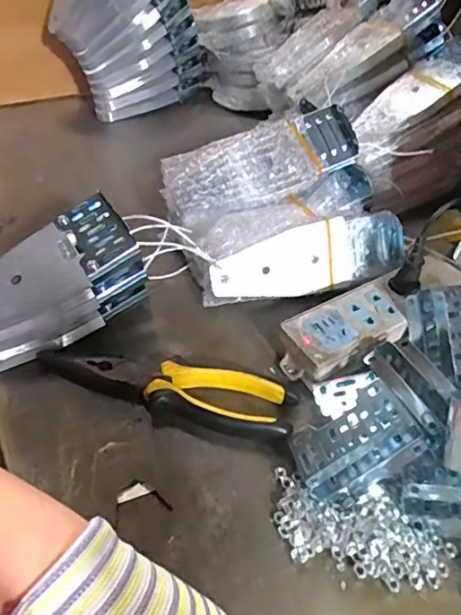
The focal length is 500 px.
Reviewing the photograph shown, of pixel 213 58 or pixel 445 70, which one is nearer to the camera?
pixel 445 70

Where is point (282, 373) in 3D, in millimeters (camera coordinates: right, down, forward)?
(41, 52, 399)

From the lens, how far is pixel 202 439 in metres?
0.356

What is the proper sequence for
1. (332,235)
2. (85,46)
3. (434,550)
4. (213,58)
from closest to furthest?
(434,550)
(332,235)
(85,46)
(213,58)

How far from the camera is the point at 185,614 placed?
215mm

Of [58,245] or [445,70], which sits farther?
[445,70]

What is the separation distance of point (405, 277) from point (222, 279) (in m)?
0.154

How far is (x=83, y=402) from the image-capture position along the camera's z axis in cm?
37.2

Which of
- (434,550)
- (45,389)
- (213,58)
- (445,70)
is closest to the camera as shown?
(434,550)

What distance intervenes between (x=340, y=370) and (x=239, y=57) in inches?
19.63

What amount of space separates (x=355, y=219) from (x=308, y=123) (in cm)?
10.8

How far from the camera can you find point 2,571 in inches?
8.10

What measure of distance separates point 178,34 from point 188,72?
0.171 ft

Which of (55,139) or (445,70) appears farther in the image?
(55,139)

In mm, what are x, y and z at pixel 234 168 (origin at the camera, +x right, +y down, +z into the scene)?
(4, -131, 472)

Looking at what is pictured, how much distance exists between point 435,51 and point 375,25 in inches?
2.88

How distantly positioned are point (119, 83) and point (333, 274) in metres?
0.417

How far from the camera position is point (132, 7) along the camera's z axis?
615mm

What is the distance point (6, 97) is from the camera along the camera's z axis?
0.688m

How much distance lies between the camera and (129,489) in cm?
32.9

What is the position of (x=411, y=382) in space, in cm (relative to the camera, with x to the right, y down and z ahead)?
(13.1, 5.4, 36.7)

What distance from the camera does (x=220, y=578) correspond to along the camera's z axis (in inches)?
11.62

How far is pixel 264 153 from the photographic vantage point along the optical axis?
47.4cm
